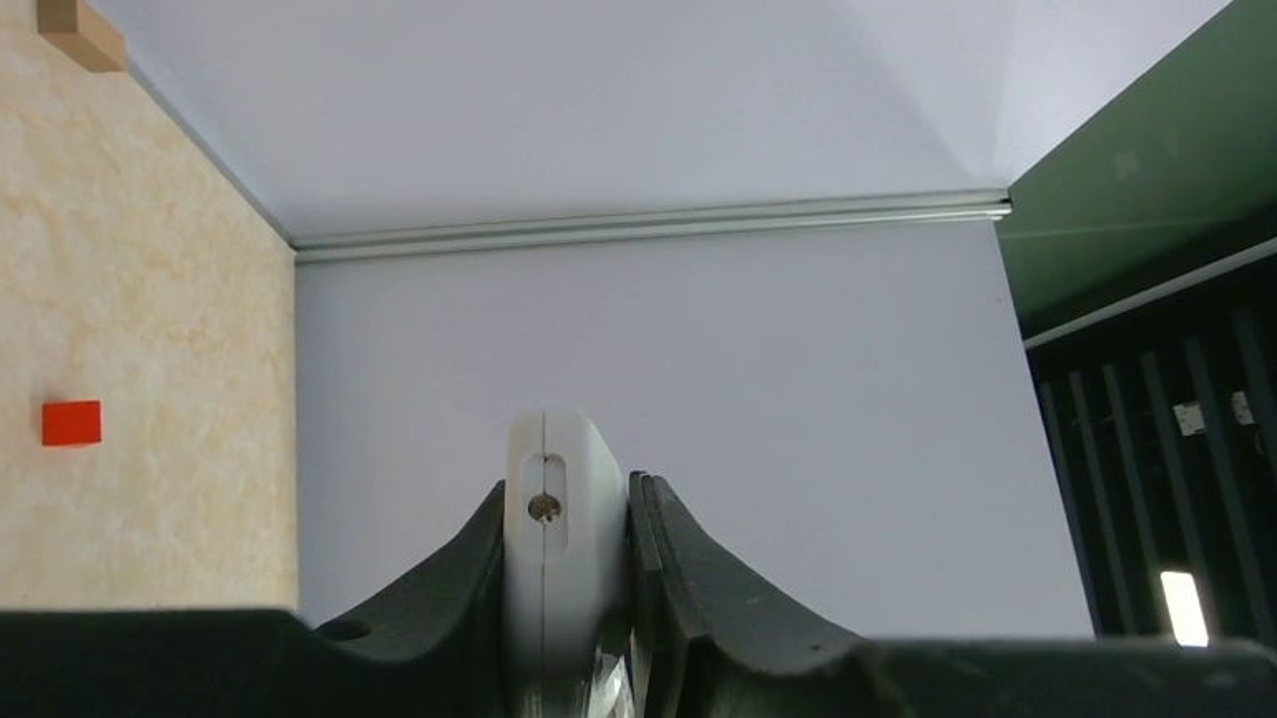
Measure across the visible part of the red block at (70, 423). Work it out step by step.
True span ≈ 3.5 cm
Endpoints: (42, 423), (100, 423)
Span in the image = 100 - 42 = 58 px
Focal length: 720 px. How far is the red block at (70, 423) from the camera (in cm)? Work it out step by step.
Depth = focal length · true span / span in the image = 720 · 3.5 / 58 = 43.4 cm
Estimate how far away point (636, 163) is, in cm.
82.0
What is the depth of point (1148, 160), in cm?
173.7
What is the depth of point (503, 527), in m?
0.115
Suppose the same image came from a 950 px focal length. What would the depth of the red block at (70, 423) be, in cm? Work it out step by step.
Depth = focal length · true span / span in the image = 950 · 3.5 / 58 = 57.3 cm
